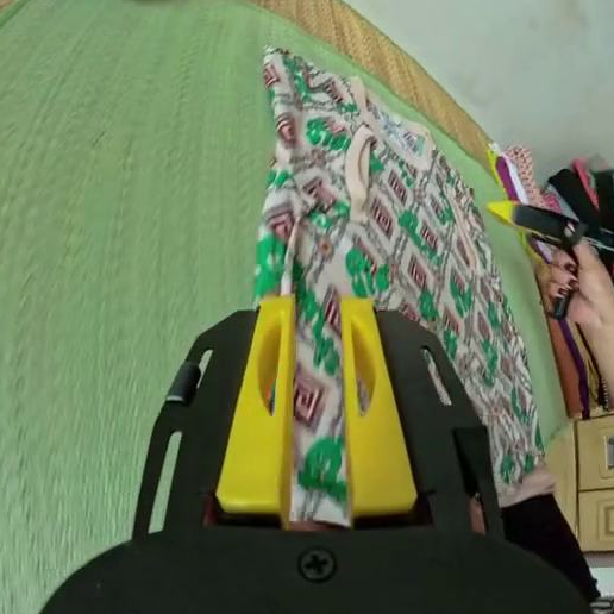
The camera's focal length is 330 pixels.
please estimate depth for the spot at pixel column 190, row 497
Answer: ~61 mm
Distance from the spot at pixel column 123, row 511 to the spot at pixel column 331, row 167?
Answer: ~452 mm
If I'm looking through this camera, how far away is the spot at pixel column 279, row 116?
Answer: ~405 mm
